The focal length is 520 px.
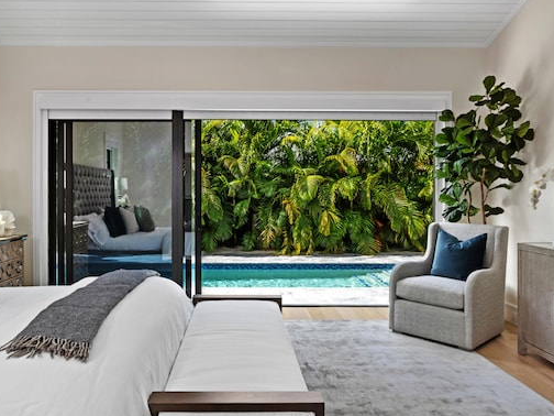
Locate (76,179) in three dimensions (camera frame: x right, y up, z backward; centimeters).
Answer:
(-196, 27, -493)

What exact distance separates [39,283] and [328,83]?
334 cm

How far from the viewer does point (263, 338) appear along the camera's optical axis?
231cm

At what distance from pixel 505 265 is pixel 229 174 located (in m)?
5.31

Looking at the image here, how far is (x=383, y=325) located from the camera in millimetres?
4435

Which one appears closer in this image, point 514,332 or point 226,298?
point 226,298

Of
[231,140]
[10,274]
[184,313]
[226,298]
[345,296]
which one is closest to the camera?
[184,313]

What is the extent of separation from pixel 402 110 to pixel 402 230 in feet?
13.2

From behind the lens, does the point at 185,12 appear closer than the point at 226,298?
No

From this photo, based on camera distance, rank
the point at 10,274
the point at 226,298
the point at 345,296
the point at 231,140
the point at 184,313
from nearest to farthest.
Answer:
1. the point at 184,313
2. the point at 226,298
3. the point at 10,274
4. the point at 345,296
5. the point at 231,140

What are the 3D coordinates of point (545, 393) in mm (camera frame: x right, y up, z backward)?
(1493, -1032, -2975)

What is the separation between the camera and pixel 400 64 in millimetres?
4967

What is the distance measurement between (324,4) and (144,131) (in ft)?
6.60

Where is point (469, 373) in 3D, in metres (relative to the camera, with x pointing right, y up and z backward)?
(1.18, -1.02, -3.25)

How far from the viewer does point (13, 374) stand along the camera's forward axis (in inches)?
58.1

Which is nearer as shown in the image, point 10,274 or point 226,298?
point 226,298

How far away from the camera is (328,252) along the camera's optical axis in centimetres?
876

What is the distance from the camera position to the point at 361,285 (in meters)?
7.18

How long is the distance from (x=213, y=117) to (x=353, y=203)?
4.18 metres

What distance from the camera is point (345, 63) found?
194 inches

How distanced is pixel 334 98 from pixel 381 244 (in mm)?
4387

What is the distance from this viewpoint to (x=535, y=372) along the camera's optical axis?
3.32 meters

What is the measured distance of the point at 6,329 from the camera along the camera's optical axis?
6.12 feet
